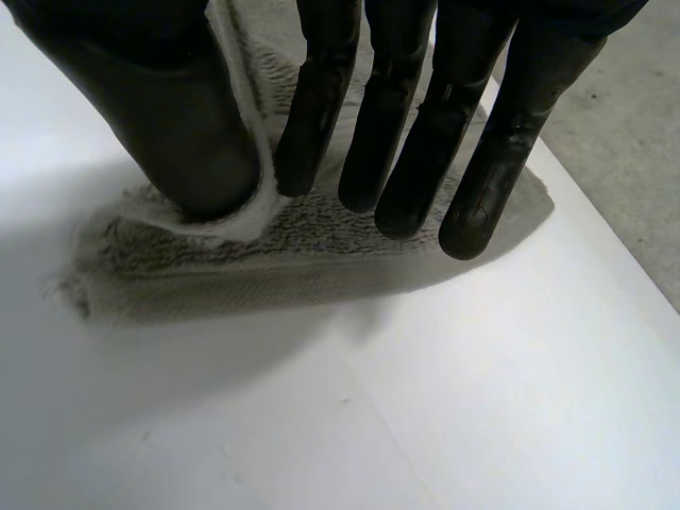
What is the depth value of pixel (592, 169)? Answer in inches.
21.6 inches

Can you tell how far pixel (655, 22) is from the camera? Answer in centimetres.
47.7 centimetres

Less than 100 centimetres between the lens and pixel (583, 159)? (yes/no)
yes

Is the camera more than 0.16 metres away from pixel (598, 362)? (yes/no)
yes

